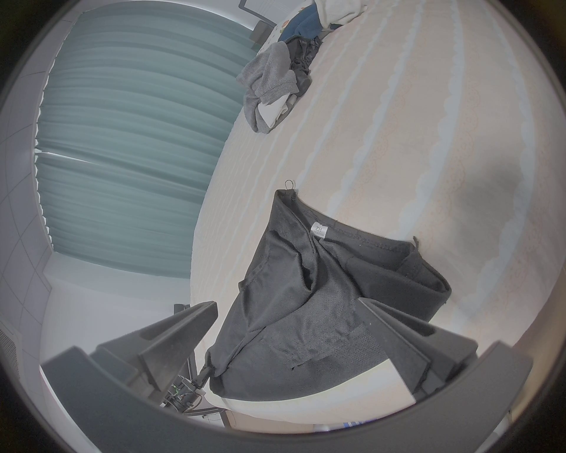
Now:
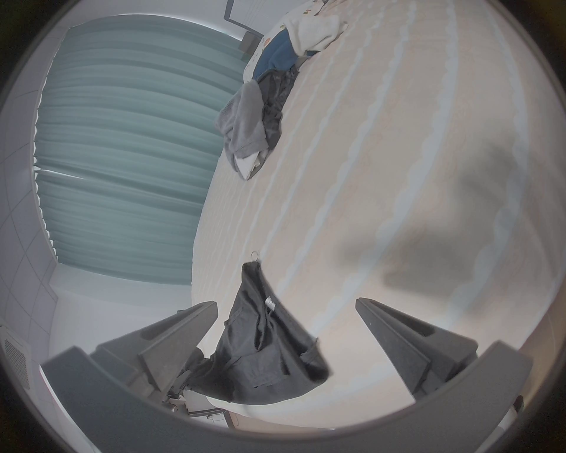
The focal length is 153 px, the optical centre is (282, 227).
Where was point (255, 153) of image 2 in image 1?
[285, 95]
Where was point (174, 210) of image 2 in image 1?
[175, 197]
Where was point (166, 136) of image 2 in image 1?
[172, 119]
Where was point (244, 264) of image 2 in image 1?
[277, 193]
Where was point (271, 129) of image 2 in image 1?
[301, 77]
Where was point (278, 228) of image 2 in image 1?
[322, 147]
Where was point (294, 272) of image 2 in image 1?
[355, 176]
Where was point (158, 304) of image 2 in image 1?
[155, 297]
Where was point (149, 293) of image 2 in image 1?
[146, 285]
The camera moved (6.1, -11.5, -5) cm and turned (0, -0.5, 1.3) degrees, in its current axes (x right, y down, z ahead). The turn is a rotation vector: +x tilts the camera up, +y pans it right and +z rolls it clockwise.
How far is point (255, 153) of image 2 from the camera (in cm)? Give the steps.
Match in image 1: (285, 95)
Lens distortion: too large to triangulate
Depth: about 30.5 cm
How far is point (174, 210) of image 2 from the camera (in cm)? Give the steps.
Match in image 1: (175, 197)
Lens distortion: too large to triangulate
Depth: about 153.5 cm
